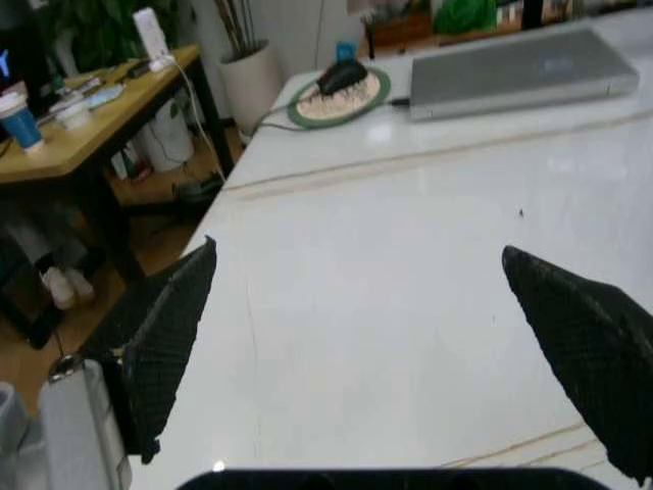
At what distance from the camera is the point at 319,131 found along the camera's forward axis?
1.985 ft

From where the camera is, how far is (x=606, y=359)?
3.00 inches

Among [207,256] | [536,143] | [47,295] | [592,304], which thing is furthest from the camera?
[47,295]

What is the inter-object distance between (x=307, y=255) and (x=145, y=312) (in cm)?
33.4

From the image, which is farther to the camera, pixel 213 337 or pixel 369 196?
pixel 369 196

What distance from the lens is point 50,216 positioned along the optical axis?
61.08 inches

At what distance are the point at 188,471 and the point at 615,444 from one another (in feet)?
0.972

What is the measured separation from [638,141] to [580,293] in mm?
457

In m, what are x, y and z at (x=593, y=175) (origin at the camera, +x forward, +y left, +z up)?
(0.380, -0.314, 0.064)

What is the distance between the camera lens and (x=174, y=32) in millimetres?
2247

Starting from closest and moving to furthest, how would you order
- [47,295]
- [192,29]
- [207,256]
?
1. [207,256]
2. [47,295]
3. [192,29]

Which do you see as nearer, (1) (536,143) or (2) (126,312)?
(2) (126,312)

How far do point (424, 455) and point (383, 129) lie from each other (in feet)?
1.337

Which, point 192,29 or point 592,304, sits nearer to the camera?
point 592,304

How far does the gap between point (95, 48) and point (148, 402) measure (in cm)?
262.3

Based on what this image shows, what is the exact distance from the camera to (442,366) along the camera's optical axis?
0.289m

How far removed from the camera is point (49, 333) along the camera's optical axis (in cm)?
164.0

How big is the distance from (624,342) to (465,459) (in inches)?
7.97

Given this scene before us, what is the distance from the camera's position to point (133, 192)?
2.465 m

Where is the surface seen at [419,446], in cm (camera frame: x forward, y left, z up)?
(25.5, -7.4, -11.5)

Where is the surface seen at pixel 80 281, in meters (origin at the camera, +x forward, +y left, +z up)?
(1.634, 1.218, -0.124)

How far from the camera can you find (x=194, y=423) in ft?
1.015

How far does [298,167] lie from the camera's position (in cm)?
54.4
